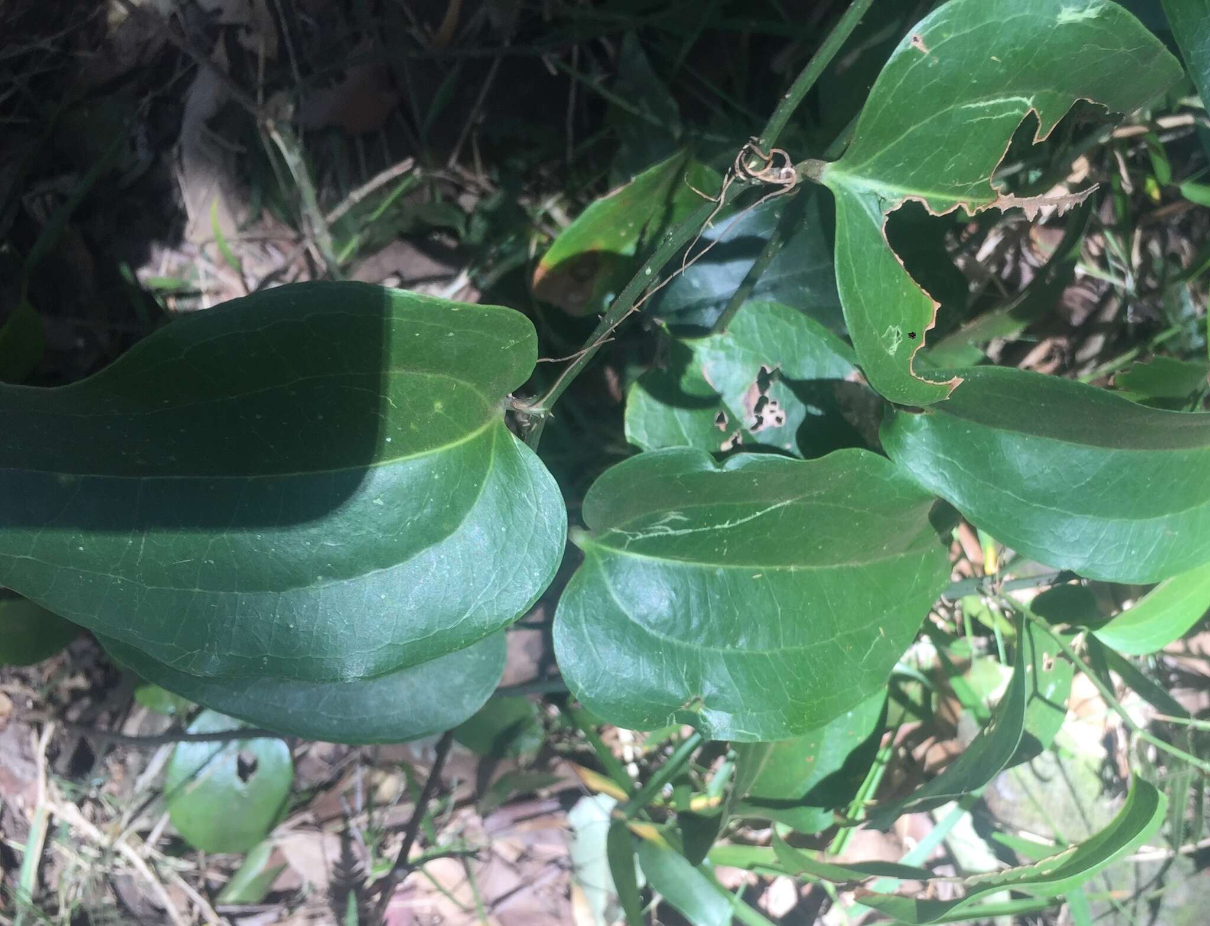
What is the distance between the camera and point x=214, y=628?
Approximately 0.158 m.

Pick the nearer of point x=389, y=545 and the vine stem seen at x=414, y=827.
Point x=389, y=545.

Would you say point x=276, y=238 sits under 0.4 m away from the camera? True or false?
True.

Depth to point x=690, y=682, please.
Approximately 0.180 m.

